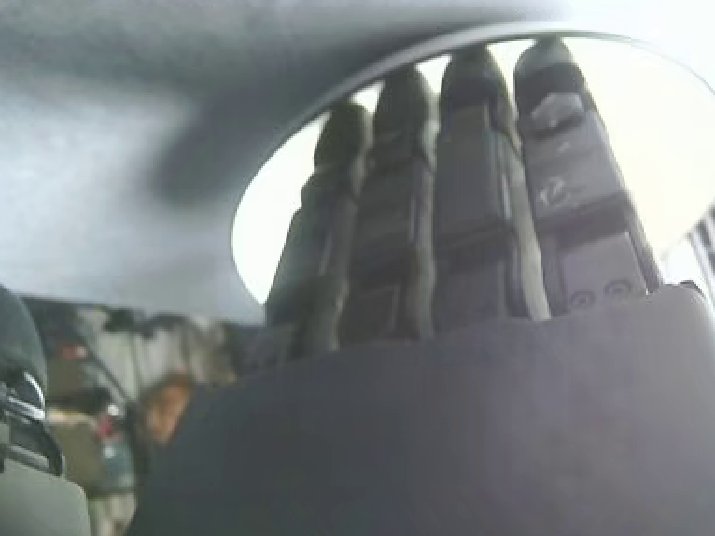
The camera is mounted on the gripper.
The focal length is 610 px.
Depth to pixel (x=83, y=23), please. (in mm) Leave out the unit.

133

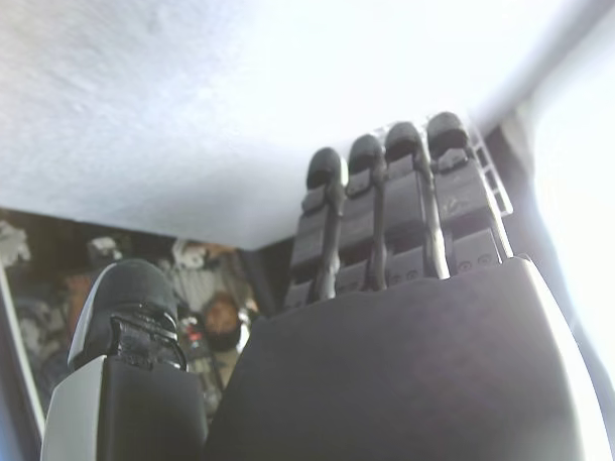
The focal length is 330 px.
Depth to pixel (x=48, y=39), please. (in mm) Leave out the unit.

170

